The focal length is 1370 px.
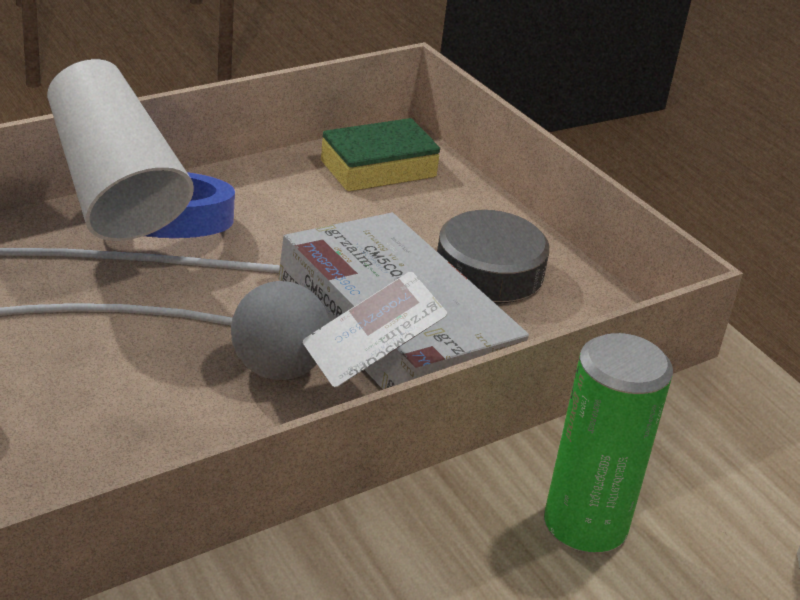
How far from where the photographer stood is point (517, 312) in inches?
40.48

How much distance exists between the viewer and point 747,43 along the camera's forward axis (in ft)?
10.642

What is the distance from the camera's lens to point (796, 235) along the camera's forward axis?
2545 mm

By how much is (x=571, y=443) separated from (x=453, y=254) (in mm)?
263

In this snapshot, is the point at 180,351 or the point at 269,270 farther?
the point at 269,270

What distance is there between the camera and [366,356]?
86.6cm

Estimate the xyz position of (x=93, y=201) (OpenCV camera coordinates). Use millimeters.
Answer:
(-207, -67, 929)

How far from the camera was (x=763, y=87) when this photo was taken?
10.021ft

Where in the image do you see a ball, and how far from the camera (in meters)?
(277, 329), 0.891 meters

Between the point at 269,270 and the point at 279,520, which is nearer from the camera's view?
the point at 279,520

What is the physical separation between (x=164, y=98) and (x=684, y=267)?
43.0 cm

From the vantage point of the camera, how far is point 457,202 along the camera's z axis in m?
1.149

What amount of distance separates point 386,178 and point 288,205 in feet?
0.297

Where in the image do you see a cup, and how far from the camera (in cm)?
(115,153), 93.3 cm

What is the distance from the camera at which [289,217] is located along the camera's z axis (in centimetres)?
110.3

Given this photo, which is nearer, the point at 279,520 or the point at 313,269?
the point at 279,520

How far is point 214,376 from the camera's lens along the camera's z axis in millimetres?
930

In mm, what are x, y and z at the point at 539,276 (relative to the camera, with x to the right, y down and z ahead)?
(105, -18, 1038)

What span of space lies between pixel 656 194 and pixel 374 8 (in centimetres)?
92.2
